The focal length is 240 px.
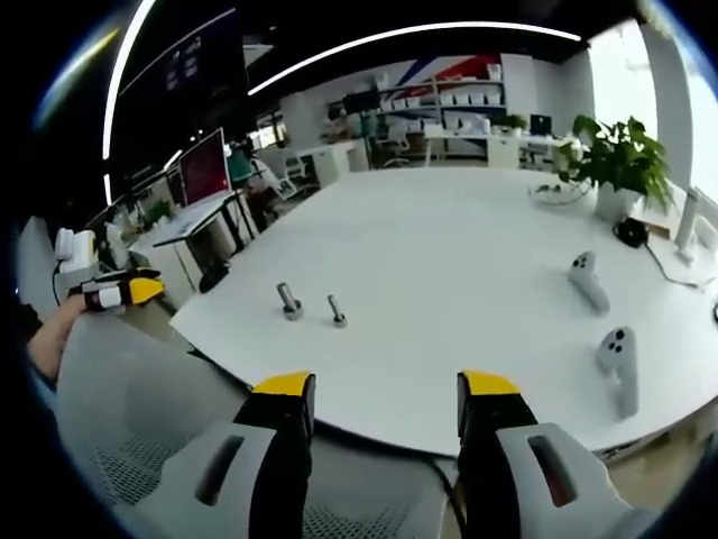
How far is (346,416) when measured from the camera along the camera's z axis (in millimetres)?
240

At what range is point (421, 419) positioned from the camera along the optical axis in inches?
8.74

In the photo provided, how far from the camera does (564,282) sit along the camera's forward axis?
1.090ft

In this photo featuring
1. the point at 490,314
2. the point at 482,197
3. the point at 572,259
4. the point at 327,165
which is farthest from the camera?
the point at 327,165

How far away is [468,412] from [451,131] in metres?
3.226

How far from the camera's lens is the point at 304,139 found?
5.648m

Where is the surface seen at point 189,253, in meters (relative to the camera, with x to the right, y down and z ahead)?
(-1.672, -0.145, 1.638)

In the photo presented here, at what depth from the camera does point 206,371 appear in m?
0.314

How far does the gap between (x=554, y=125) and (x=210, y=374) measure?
19.935 feet

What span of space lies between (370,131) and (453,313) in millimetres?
4101

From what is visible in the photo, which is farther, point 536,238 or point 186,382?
point 536,238

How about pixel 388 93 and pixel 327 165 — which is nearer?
pixel 327 165

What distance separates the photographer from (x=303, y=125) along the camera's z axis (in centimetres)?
539.1

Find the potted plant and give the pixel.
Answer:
(611, 157)

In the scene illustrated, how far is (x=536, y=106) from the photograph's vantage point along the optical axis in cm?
324.8

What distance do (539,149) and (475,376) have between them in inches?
195.00

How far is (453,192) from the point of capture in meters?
0.759

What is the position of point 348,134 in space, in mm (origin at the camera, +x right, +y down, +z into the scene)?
(-517, -2560, 3956)
